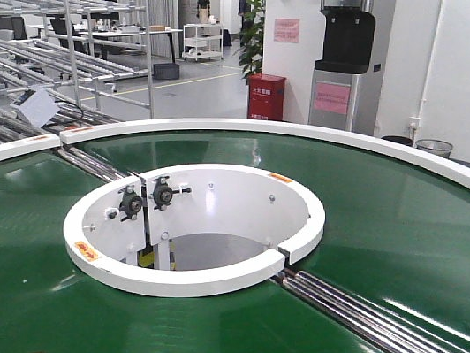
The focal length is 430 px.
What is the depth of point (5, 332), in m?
0.761
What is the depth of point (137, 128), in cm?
177.2
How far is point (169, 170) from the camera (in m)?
1.324
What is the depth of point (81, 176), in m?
1.400
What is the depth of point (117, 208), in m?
1.201
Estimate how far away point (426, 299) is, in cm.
83.3
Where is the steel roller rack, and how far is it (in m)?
(41, 88), 2.036 m
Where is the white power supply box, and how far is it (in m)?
(36, 104), 1.995 m
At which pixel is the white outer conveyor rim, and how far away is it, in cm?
(451, 157), 328.3 cm
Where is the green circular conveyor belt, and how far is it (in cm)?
(394, 217), 115.6 cm
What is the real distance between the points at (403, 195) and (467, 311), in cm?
57.2
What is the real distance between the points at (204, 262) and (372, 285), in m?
1.505
